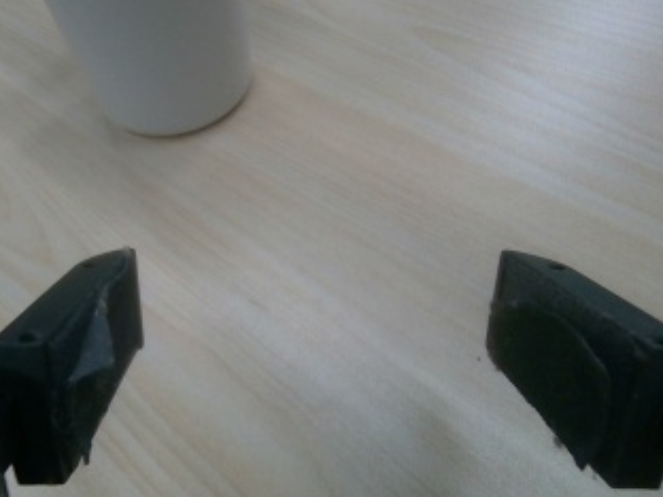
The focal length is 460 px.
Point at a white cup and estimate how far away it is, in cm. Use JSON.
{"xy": [154, 37], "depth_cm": 15.8}
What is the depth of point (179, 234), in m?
0.17
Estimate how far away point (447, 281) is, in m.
0.15
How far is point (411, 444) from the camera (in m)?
0.12
